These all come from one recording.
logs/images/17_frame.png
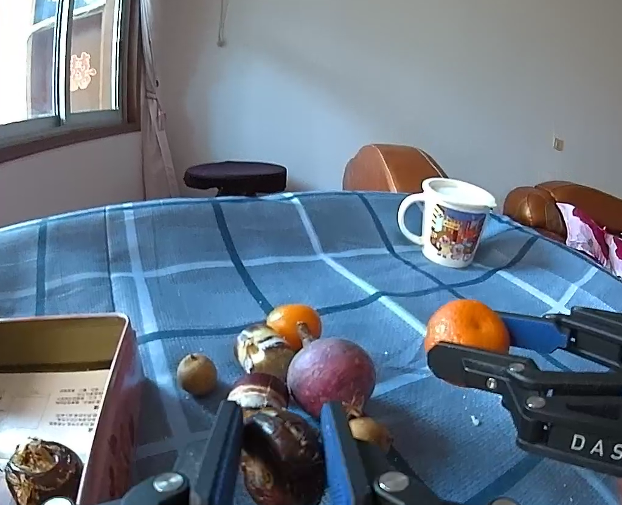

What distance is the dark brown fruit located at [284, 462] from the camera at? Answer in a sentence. The estimated depth of the dark brown fruit located at [284, 462] from the camera is 10 centimetres.
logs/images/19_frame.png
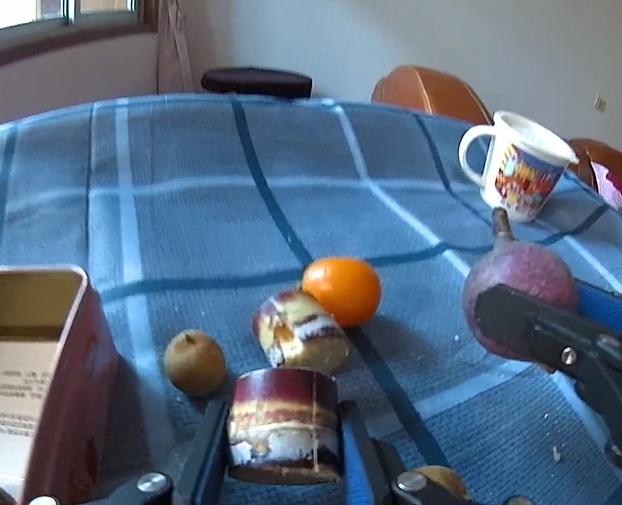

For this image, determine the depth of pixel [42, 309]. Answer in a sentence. From where the picture was taken, pixel [42, 309] is about 13 centimetres away.
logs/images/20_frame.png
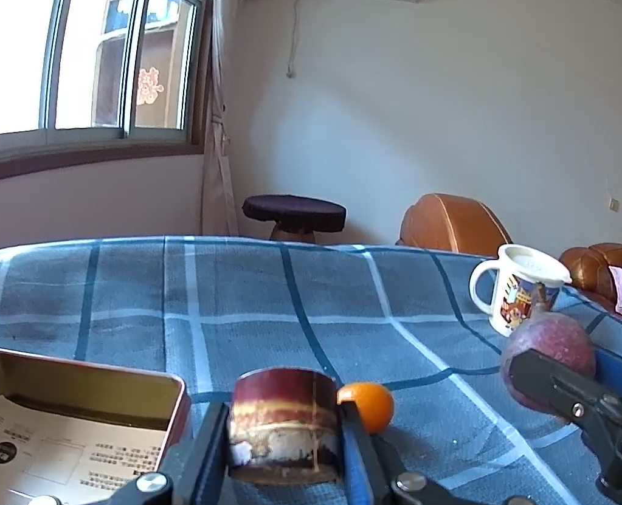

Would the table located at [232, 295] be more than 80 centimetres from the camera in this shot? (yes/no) No
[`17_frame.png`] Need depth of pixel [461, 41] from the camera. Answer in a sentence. The distance from the camera to pixel [461, 41] is 212 centimetres.
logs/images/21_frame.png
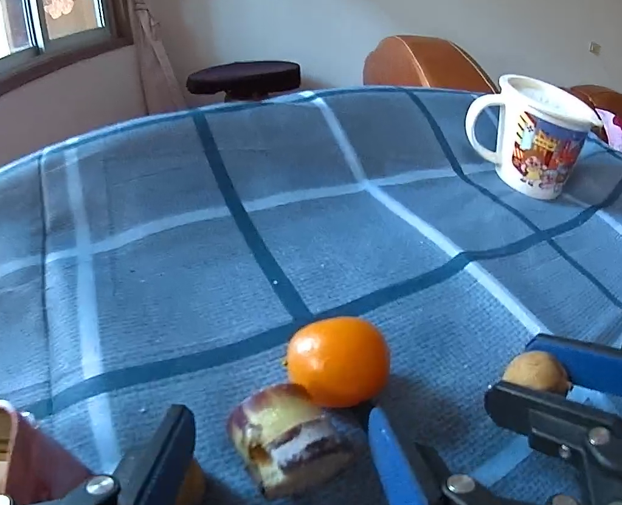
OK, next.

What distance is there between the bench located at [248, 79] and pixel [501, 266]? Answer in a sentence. Going straight from the bench located at [248, 79] to pixel [501, 266] covers 178 centimetres.
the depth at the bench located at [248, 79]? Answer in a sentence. The distance between the camera and the bench located at [248, 79] comes out to 170 centimetres.
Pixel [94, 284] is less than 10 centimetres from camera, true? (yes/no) No
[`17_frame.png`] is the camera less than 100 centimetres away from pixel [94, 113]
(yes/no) No
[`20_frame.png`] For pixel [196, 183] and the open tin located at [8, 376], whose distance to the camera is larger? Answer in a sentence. Given pixel [196, 183] and the open tin located at [8, 376], the farther one from the lens is pixel [196, 183].
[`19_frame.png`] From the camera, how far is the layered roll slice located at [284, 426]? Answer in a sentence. From where the picture was taken, the layered roll slice located at [284, 426] is about 9 centimetres away.
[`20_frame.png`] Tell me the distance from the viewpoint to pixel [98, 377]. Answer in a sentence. Seen from the camera, pixel [98, 377] lies at a depth of 18 centimetres.
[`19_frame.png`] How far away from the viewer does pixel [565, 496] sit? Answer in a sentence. Pixel [565, 496] appears at a camera distance of 12 centimetres.
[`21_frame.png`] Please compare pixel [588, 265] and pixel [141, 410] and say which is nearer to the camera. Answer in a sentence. From the camera's viewpoint, the closer of pixel [588, 265] and pixel [141, 410] is pixel [141, 410].
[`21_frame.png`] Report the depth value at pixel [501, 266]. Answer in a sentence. Pixel [501, 266] is at a depth of 21 centimetres.
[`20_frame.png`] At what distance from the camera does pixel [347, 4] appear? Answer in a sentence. The camera is separated from pixel [347, 4] by 213 centimetres.
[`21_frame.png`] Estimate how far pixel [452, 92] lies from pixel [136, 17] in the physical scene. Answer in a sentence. The vector from pixel [136, 17] to pixel [452, 92] has a length of 208 centimetres.
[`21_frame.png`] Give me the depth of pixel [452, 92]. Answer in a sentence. The camera sees pixel [452, 92] at a depth of 36 centimetres.
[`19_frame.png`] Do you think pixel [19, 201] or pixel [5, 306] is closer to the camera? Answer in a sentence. Of pixel [19, 201] and pixel [5, 306], the lower depth value goes to pixel [5, 306].
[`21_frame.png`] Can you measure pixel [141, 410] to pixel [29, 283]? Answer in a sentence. Going straight from pixel [141, 410] to pixel [29, 283] covers 12 centimetres.
